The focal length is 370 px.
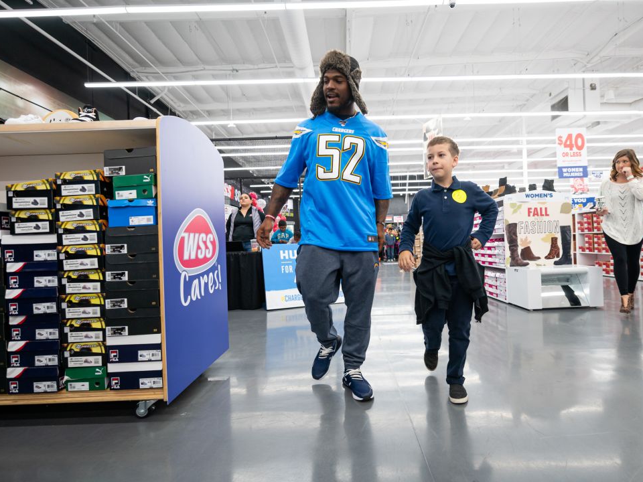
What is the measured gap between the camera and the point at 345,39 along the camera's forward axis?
7.86 m

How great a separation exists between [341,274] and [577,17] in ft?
27.1

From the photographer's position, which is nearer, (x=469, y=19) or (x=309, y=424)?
(x=309, y=424)

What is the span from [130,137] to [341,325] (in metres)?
2.33

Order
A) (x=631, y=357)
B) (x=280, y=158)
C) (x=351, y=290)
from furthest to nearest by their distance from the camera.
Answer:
(x=280, y=158), (x=631, y=357), (x=351, y=290)

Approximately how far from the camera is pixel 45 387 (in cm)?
178

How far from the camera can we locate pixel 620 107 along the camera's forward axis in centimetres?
998

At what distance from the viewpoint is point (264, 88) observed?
10338 mm

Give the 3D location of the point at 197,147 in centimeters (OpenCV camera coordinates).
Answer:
(-68, -52, 211)

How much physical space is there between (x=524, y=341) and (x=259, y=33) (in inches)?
304

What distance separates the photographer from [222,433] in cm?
150

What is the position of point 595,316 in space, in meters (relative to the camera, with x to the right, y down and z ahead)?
(2.69, 0.75, 3.39)

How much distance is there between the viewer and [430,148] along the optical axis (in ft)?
5.99

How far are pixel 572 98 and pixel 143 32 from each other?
10.4m

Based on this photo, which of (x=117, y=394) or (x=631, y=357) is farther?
(x=631, y=357)

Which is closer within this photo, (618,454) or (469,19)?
(618,454)

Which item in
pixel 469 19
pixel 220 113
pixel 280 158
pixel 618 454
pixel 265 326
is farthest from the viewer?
pixel 220 113

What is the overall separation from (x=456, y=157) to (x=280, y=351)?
1.81 meters

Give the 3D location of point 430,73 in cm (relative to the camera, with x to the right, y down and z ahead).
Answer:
(286, -437, 933)

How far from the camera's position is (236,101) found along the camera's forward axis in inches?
442

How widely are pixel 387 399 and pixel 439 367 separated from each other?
58 cm

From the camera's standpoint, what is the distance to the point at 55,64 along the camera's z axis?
7.15 meters

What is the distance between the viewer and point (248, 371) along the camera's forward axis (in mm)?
2281
